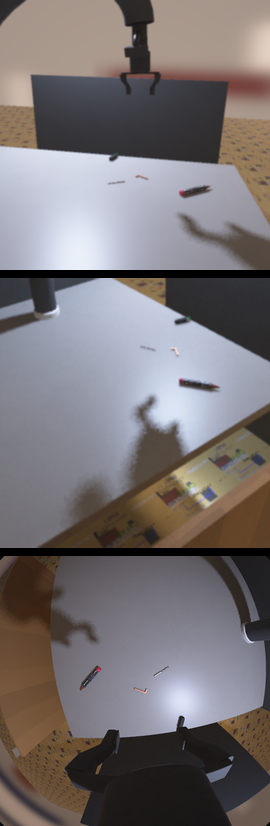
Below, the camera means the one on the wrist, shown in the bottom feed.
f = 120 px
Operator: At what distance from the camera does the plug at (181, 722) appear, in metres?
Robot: 0.368 metres
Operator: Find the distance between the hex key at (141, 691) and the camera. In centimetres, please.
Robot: 36.2 centimetres
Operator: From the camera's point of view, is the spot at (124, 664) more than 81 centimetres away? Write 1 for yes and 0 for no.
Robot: 0
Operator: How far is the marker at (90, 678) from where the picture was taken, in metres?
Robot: 0.352 metres
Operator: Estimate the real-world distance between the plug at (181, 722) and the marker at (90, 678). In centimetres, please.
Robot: 33.4 centimetres
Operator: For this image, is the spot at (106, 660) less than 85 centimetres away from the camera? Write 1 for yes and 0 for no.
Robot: 1
